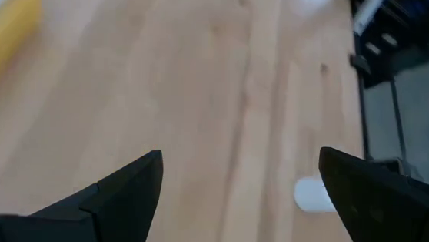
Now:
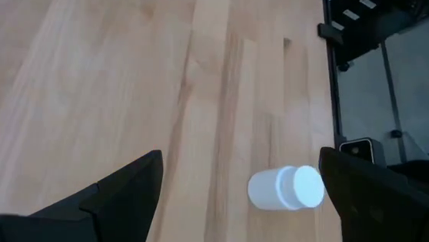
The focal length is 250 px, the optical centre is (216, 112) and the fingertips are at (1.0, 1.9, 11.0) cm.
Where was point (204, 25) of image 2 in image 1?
[259, 48]
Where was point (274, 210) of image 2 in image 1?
[316, 212]
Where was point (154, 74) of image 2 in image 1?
[220, 86]
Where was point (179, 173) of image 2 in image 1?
[238, 176]
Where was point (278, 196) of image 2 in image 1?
[321, 200]
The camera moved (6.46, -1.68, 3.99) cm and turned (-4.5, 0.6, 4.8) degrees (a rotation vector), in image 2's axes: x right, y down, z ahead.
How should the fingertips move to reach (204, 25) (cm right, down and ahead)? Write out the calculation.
In image 1: (259, 48)
Lens distortion: small
Without the rotation = (259, 48) rotated by (4.5, -0.6, -4.8) degrees = (251, 23)
Shift in x = 251 − 204 = 47 px
Pixels from centre = 251 − 216 = 35 px
Depth = (focal length × move right − pixels from centre × move ahead) ÷ shift = (250 × 6.46 − 35 × 3.99) ÷ 47 = (1615 − 139.65) ÷ 47 = 1475.35 ÷ 47 = 31.4 cm
Right of the camera = (x − centre x) × depth ÷ focal length = (204 − 216) × 31.4 ÷ 250 = -1.5 cm
Down from the camera = (y − centre y) × depth ÷ focal length = (25 − 112) × 31.4 ÷ 250 = -10.9 cm
Offset = (right, down, depth) − fingertips = (-1.5, -10.9, 31.4) − (1.0, 1.9, 11.0) = (-2.5, -12.8, 20.4) cm
Between the fingers? no
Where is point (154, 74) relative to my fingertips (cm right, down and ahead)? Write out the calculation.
In image 1: (220, 86)
Lens distortion: small
Without the rotation = (220, 86) rotated by (4.5, -0.6, -4.8) degrees = (214, 66)
Shift in x = 214 − 154 = 60 px
Pixels from centre = 214 − 216 = -2 px
Depth = (focal length × move right − pixels from centre × move ahead) ÷ shift = (250 × 6.46 − (-2) × 3.99) ÷ 60 = (1615 − (-7.98)) ÷ 60 = 1622.98 ÷ 60 = 27.0 cm
Right of the camera = (x − centre x) × depth ÷ focal length = (154 − 216) × 27.0 ÷ 250 = -6.7 cm
Down from the camera = (y − centre y) × depth ÷ focal length = (74 − 112) × 27.0 ÷ 250 = -4.1 cm
Offset = (right, down, depth) − fingertips = (-6.7, -4.1, 27.0) − (1.0, 1.9, 11.0) = (-7.7, -6.0, 16.0) cm
Between the fingers? no
